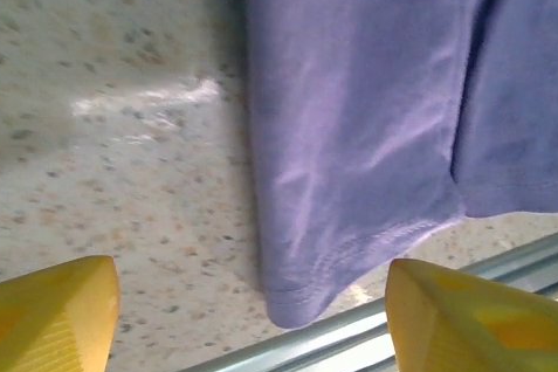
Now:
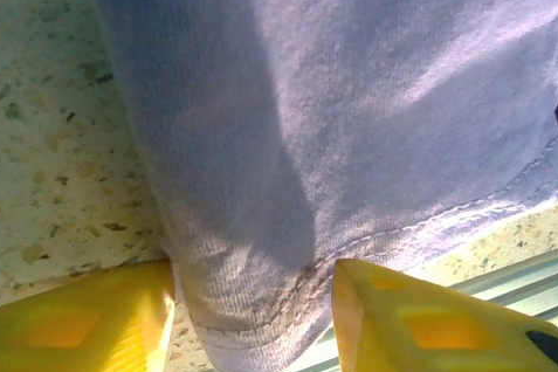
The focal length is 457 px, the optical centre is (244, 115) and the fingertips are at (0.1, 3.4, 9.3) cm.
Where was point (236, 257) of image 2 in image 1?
[293, 245]
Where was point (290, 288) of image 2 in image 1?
[316, 268]
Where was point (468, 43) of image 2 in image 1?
[394, 139]
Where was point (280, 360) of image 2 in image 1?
[312, 313]
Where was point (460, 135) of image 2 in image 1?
[397, 184]
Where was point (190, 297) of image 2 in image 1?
[267, 272]
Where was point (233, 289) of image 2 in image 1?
[292, 263]
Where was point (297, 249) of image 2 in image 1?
[319, 246]
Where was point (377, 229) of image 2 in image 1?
[358, 237]
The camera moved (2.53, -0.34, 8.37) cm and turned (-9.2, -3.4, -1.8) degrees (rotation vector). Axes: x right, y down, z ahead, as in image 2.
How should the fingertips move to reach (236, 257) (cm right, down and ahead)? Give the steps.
Match in image 1: (293, 245)
Lens distortion: small
Corrected for the turn = (293, 245) rotated by (9.2, 3.4, 1.8) degrees = (316, 171)
Disparity in y = 171 − 257 = -86 px
Pixels from centre = 171 − 115 = 56 px
Depth = (focal length × move down − pixels from centre × move ahead) / disparity = (457 × (-0.34) − 56 × 8.37) / (-86) = (-155.38 − 468.72) / (-86) = -624.1 / (-86) = 7.3 cm
Right of the camera = (x − centre x) × depth / focal length = (236 − 244) × 7.3 / 457 = -0.1 cm
Down from the camera = (y − centre y) × depth / focal length = (257 − 115) × 7.3 / 457 = 2.3 cm
From the fingertips = (right, down, depth) − fingertips = (-0.1, 2.3, 7.3) − (0.1, 3.4, 9.3) = (-0.2, -1.1, -2.0) cm
Would the fingertips close on that exact spot? no
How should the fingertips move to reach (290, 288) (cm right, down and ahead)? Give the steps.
Match in image 1: (316, 268)
Lens distortion: small
Corrected for the turn = (316, 268) rotated by (9.2, 3.4, 1.8) degrees = (337, 194)
Disparity in y = 194 − 288 = -94 px
Pixels from centre = 194 − 115 = 79 px
Depth = (focal length × move down − pixels from centre × move ahead) / disparity = (457 × (-0.34) − 79 × 8.37) / (-94) = (-155.38 − 661.23) / (-94) = -816.61 / (-94) = 8.7 cm
Right of the camera = (x − centre x) × depth / focal length = (290 − 244) × 8.7 / 457 = 0.9 cm
Down from the camera = (y − centre y) × depth / focal length = (288 − 115) × 8.7 / 457 = 3.3 cm
From the fingertips = (right, down, depth) − fingertips = (0.9, 3.3, 8.7) − (0.1, 3.4, 9.3) = (0.8, -0.1, -0.6) cm
Would the fingertips close on that exact spot? yes
